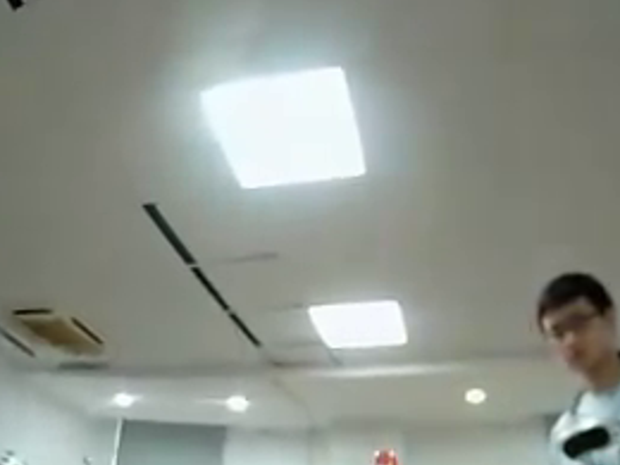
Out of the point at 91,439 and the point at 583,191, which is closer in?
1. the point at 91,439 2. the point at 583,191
2

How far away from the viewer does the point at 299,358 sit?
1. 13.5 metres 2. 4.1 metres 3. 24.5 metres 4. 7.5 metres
2

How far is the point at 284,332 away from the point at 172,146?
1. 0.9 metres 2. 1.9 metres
2

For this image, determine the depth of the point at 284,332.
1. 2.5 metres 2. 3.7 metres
2

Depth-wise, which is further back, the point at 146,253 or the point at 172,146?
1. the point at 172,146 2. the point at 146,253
2

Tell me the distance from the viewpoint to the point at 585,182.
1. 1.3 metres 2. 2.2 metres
2

